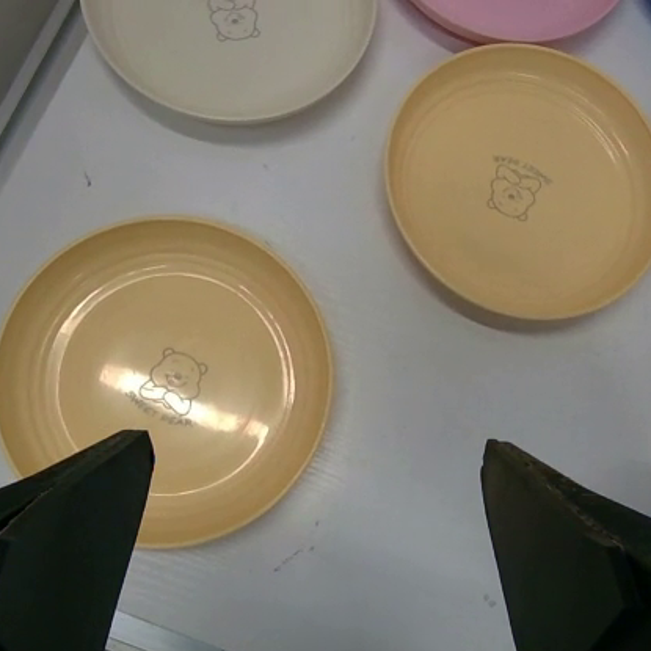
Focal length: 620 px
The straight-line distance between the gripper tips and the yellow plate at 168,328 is 262 mm.
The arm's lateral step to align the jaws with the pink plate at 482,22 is 108 mm to the right.
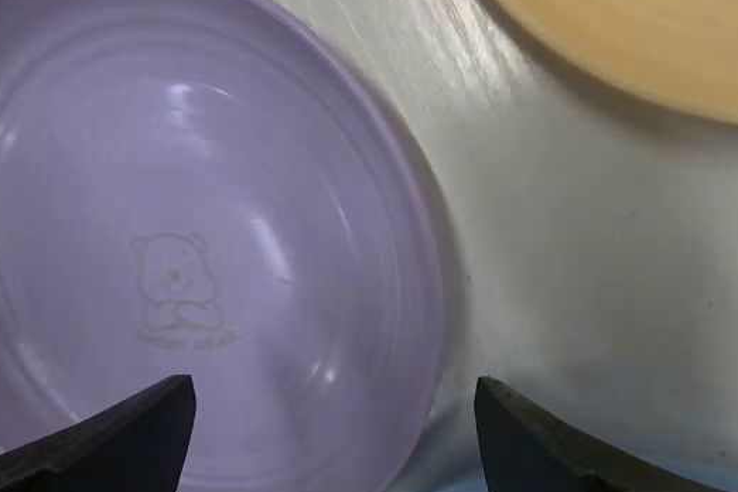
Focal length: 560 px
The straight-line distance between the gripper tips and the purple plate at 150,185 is 101 mm.
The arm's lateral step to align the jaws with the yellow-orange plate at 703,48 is 89 mm to the right.
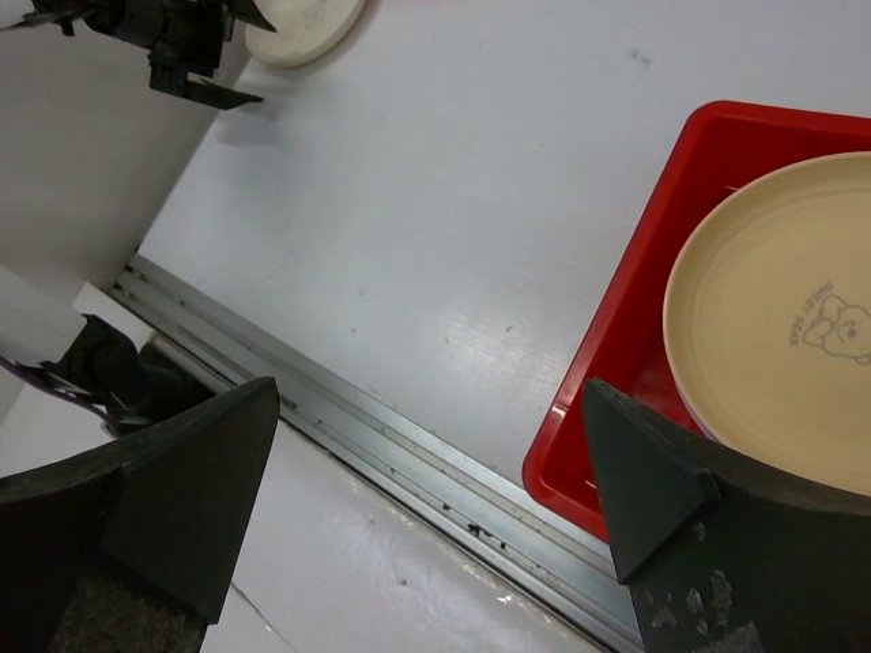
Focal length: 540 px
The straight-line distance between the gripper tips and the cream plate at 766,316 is 281 mm.
